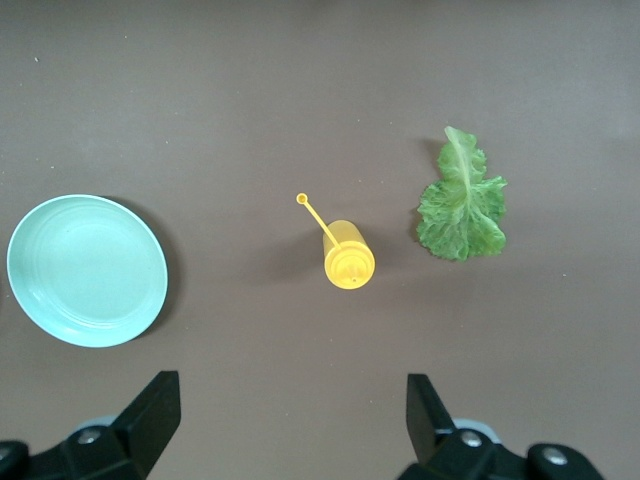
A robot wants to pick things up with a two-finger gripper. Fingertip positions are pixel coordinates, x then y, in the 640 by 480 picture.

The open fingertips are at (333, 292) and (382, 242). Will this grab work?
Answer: Yes

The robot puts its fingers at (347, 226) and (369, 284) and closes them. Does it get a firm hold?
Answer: Yes

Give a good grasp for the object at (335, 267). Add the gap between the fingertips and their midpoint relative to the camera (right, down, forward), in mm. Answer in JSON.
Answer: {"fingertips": [[312, 274], [372, 229]], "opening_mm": 74, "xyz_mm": [19, 10, 383]}

